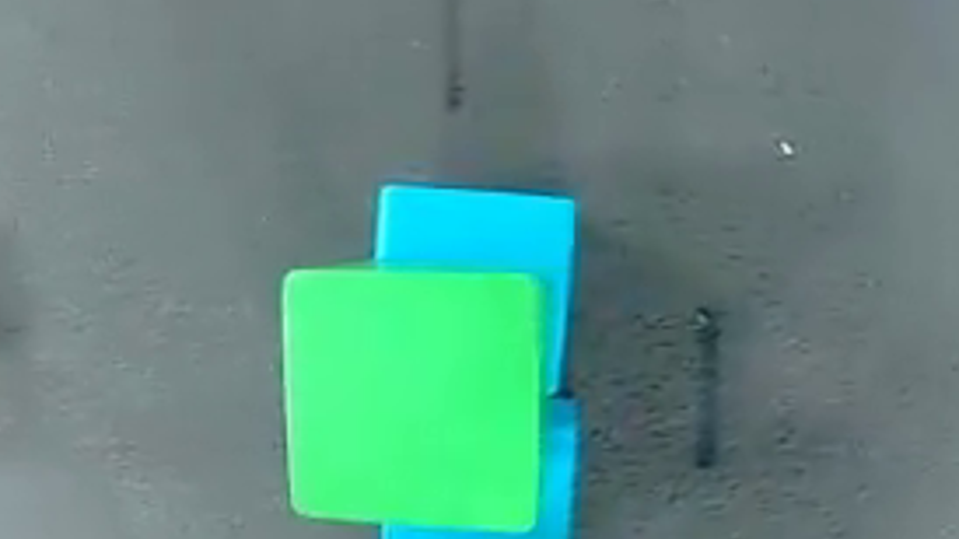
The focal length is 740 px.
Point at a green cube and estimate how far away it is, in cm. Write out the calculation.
Position in the image: (411, 365)
Endpoints: (285, 395), (541, 401)
Apparent span = √((541 - 285)² + (401 - 395)²) = 256 px
True span ≈ 2.9 cm
Distance = focal length · true span / apparent span = 740 · 2.9 / 256 = 8.4 cm
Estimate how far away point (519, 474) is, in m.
0.082
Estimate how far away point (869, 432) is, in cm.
13.2
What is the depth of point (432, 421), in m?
0.081
